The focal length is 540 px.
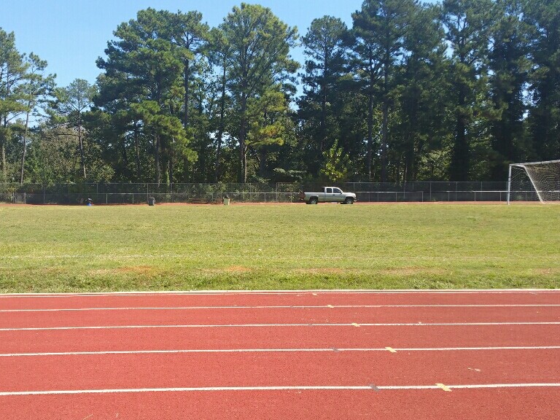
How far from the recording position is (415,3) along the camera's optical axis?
64867 mm

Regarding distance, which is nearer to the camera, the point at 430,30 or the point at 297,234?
the point at 297,234

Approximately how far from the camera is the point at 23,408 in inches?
194

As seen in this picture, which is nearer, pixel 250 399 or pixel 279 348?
pixel 250 399

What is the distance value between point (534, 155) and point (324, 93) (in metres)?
26.0

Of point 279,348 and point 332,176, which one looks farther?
point 332,176

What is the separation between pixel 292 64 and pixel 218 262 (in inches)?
2258

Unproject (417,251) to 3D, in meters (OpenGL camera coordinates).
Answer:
(3.96, -1.21, -15.62)

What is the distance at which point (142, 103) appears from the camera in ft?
202

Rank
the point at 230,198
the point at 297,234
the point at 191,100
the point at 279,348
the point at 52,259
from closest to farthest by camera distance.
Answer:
the point at 279,348
the point at 52,259
the point at 297,234
the point at 230,198
the point at 191,100

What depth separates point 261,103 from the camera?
64.7 metres

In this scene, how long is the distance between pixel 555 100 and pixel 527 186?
519 inches

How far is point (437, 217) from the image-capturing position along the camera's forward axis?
29522 mm

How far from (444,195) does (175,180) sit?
114 ft

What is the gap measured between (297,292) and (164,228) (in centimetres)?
1377

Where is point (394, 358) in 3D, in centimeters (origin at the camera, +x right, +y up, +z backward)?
(136, -177, -646)

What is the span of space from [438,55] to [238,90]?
2373 cm

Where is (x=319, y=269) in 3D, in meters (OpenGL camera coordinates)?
(0.91, -1.38, -12.56)

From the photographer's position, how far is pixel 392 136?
69.2 metres

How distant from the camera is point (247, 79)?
6699 cm

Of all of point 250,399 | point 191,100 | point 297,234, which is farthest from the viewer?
point 191,100

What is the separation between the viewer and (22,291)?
10.6 m

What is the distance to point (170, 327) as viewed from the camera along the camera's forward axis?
7842mm
